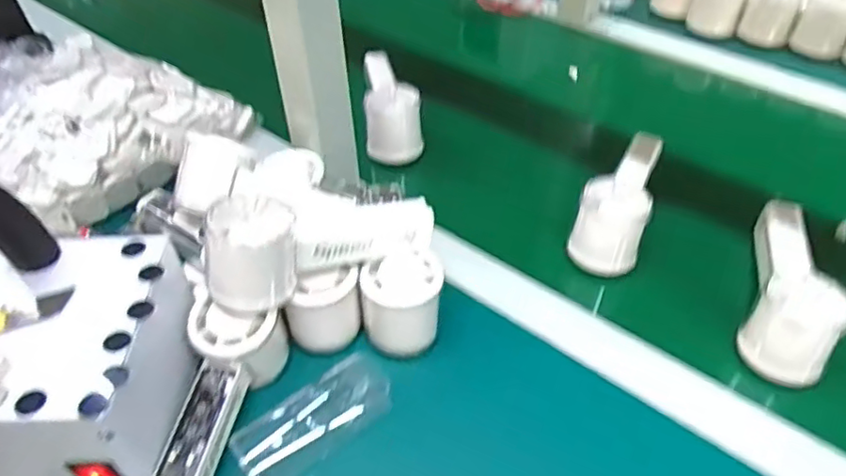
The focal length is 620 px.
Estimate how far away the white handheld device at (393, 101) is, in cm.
64.8
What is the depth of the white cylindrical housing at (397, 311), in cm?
43.9
